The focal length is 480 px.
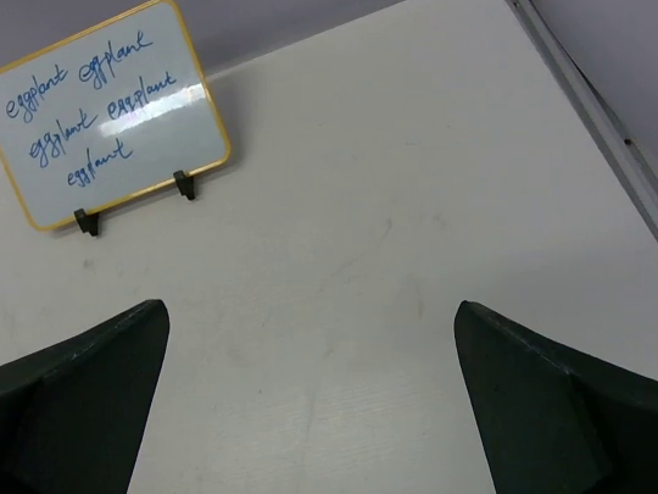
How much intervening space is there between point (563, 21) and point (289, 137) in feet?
1.196

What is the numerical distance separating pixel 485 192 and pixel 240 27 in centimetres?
43.6

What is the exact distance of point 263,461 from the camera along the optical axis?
45.3 cm

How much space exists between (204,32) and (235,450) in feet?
1.865

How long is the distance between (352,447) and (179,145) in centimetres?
40.5

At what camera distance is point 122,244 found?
61.3cm

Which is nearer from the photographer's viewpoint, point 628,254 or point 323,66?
point 628,254

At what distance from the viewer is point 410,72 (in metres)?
0.614

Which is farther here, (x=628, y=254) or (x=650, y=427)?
(x=628, y=254)

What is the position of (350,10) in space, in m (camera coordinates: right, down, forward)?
(0.031, -0.347, 0.699)

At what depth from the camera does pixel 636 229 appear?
46.1 cm

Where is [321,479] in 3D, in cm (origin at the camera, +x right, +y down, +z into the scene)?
(-0.7, 21.1, 43.4)

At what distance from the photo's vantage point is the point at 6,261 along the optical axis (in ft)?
2.143

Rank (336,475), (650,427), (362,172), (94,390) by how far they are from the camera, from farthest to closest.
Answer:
(362,172)
(336,475)
(94,390)
(650,427)

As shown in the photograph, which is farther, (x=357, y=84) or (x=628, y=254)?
(x=357, y=84)

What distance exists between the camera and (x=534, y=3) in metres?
0.630

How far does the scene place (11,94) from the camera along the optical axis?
1.943ft

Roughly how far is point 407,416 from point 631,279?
239mm

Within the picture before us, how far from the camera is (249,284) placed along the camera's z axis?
539mm

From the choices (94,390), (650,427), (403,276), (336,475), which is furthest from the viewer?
(403,276)

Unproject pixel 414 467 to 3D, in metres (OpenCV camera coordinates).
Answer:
(0.075, 0.192, 0.419)

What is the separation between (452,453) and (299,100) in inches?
18.14

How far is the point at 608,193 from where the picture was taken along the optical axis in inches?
19.00
